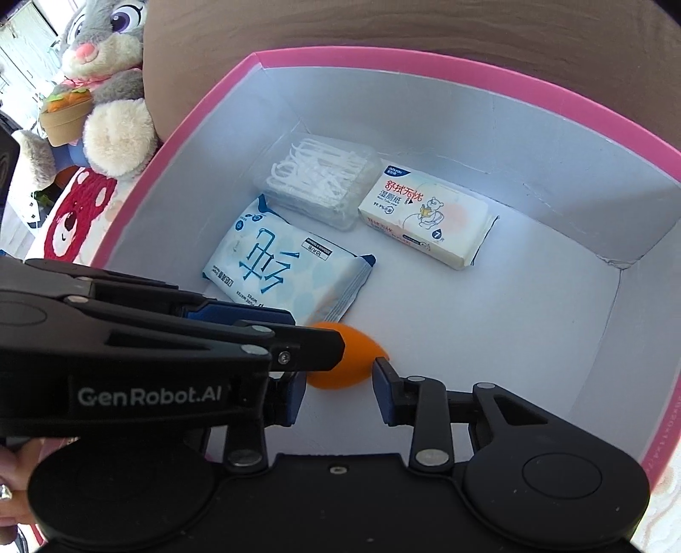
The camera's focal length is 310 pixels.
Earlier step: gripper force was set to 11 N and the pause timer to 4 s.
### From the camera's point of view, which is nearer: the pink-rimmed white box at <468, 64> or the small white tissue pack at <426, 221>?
The pink-rimmed white box is closer.

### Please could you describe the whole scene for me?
A black gripper reaches into a pale container with a pink rim, where a few small items are resting. Among them are a blue and white packet, a small printed carton and a clear case of white items. A grey plush toy and a brown surface can be seen outside the container.

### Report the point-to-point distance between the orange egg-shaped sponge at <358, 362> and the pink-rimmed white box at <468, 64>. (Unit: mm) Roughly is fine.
About 154 millimeters, straight-line.

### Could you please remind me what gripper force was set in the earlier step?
It was 11 N.

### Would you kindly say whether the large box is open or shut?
The large box is open.

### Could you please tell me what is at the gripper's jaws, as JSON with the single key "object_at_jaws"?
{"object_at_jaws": "smooth orange rounded object"}

